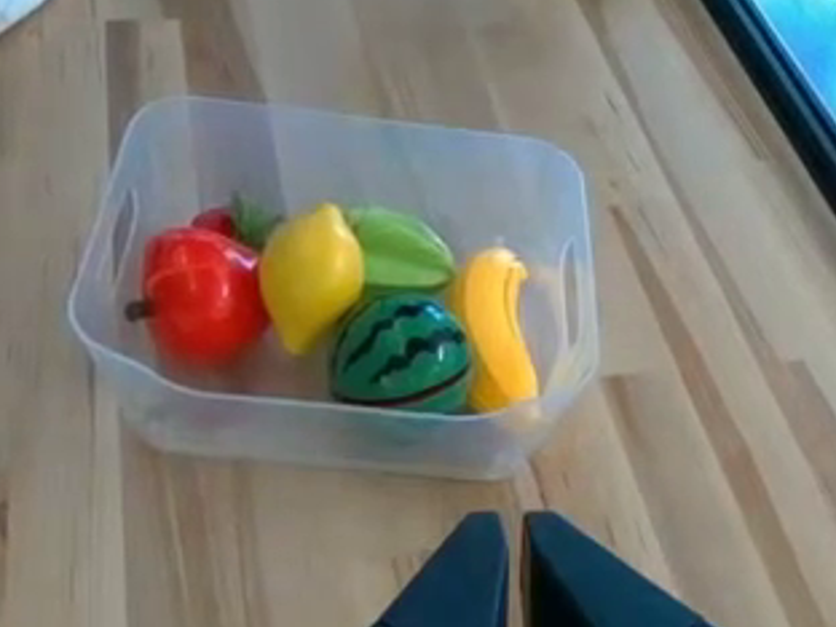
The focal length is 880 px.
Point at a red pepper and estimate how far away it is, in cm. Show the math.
Position in the image: (199, 312)
Endpoints: (141, 279), (266, 317)
Apparent size = sqrt((266 - 141)^2 + (317 - 279)^2) = 131 px
Physical size: about 5.5 cm
Distance = focal length * physical size / apparent size = 880 * 5.5 / 131 = 36.9 cm
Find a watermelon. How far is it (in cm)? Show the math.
Position in the image: (403, 352)
Endpoints: (333, 353), (470, 353)
Apparent size = 470 - 333 = 137 px
Physical size: about 5.6 cm
Distance = focal length * physical size / apparent size = 880 * 5.6 / 137 = 36.0 cm
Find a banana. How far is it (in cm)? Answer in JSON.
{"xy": [486, 285], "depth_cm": 39.9}
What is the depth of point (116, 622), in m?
0.331
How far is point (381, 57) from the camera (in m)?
0.555
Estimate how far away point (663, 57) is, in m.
0.599
